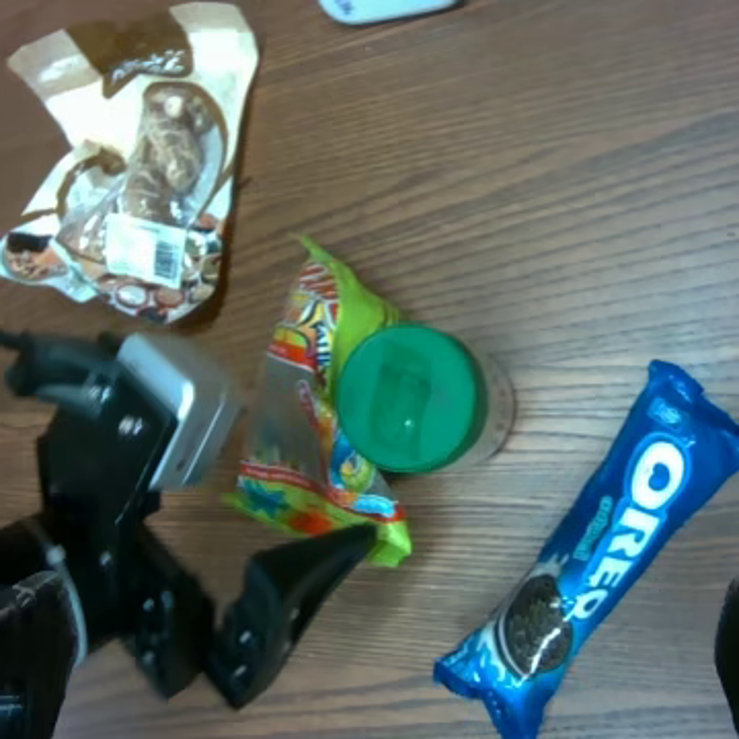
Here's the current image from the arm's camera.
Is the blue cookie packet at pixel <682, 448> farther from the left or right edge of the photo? left
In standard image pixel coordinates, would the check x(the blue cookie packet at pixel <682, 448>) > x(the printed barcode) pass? yes
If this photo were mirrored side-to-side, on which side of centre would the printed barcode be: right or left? right
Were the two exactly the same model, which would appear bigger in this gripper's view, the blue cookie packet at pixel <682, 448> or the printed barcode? the blue cookie packet
